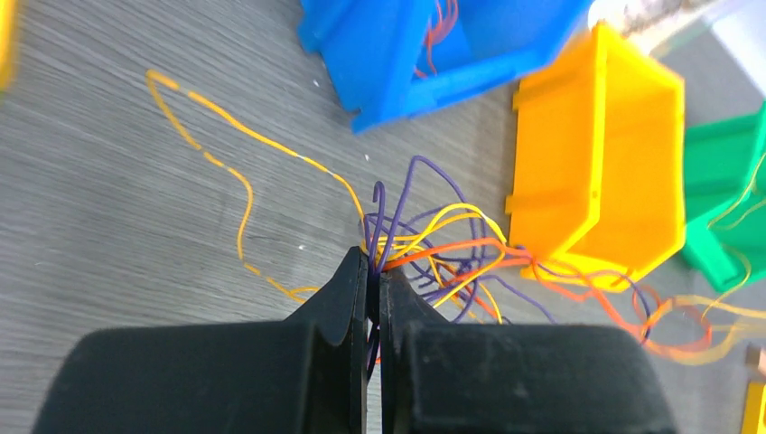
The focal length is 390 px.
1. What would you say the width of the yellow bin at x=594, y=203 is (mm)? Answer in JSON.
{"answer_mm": 130}
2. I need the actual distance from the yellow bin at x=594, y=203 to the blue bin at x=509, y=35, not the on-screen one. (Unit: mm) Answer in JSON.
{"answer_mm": 132}
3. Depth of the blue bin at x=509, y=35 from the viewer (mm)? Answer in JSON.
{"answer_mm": 276}
